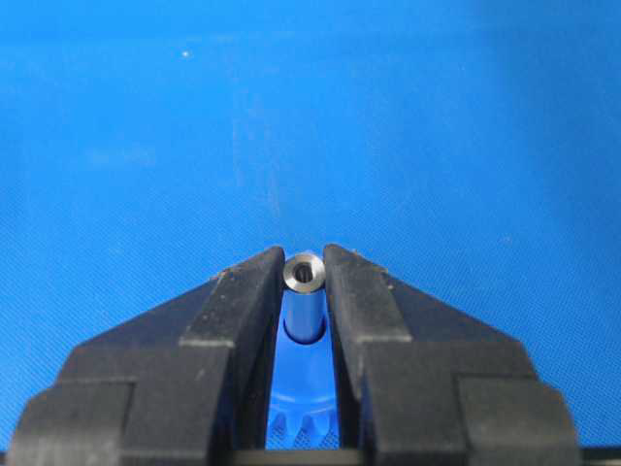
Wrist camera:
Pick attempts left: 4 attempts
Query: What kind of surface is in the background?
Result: A flat, bright blue surface with a fine texture
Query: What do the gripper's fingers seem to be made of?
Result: Dark plastic or rubber
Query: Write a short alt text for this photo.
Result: Two dark gripper fingers close around the upright stem of a small blue object with a pale top.
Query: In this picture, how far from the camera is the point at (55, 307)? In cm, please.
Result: It's 23.6 cm away.
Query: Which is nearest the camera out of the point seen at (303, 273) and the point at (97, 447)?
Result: The point at (97, 447) is nearer the lens.
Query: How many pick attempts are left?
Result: 4 attempts
